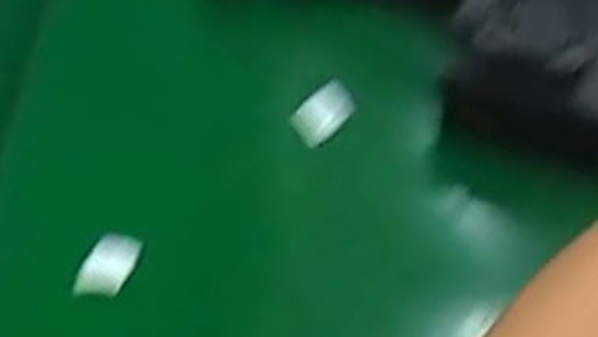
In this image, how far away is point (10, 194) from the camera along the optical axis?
0.48 meters

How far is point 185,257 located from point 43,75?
0.11 m

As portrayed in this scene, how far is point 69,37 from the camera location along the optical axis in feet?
1.57

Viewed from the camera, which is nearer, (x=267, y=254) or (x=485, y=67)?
(x=485, y=67)

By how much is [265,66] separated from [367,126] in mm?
56

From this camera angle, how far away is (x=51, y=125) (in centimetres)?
48.2

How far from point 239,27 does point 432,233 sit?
0.426 feet

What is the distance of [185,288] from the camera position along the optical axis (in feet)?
1.57

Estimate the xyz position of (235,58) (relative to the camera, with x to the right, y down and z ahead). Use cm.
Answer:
(-3.0, -5.1, 47.4)

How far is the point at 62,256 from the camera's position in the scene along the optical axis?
479 mm

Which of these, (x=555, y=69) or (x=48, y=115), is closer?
(x=555, y=69)

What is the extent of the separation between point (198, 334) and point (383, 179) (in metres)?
0.11

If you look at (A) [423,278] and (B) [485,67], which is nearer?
(B) [485,67]

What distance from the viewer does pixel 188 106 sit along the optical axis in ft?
1.57

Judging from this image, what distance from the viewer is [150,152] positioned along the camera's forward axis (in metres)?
0.48

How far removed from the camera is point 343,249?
1.538 feet

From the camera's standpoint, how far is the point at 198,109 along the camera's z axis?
47.7 cm

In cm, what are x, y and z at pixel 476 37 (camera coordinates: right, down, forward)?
(6.8, -5.0, 39.4)

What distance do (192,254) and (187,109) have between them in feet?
0.22

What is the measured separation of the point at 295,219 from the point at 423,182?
0.201ft

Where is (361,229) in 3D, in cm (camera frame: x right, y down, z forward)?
(2.8, 2.8, 46.7)
